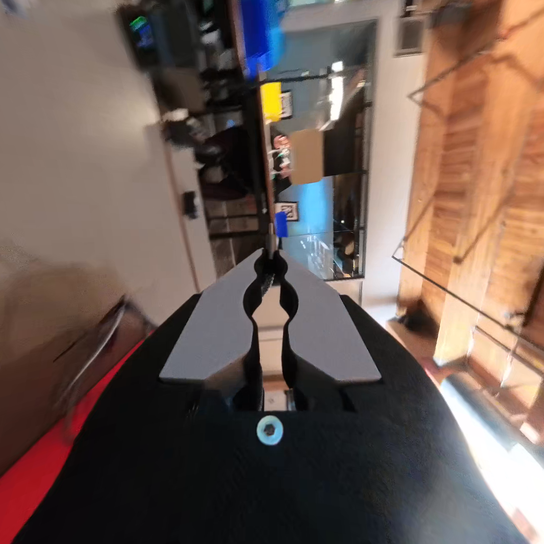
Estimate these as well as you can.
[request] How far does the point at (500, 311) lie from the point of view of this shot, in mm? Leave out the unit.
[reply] 2733
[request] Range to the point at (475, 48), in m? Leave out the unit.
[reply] 2.762
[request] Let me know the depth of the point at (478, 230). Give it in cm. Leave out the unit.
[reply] 263.4
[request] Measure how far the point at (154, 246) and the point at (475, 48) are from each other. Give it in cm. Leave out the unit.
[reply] 444.1
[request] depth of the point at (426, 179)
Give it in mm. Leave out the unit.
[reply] 3555
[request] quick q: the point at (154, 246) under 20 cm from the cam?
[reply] No.
